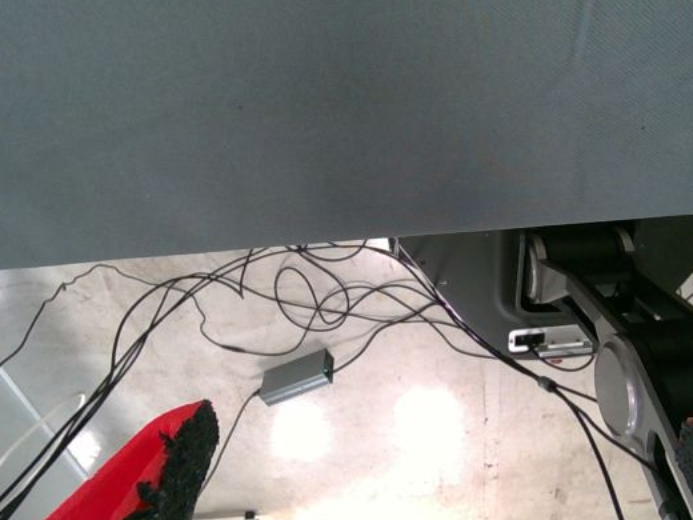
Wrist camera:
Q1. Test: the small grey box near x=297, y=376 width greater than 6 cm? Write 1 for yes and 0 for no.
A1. 1

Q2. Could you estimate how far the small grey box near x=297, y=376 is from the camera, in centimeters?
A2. 140.7 cm

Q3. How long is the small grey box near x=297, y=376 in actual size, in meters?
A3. 0.223 m

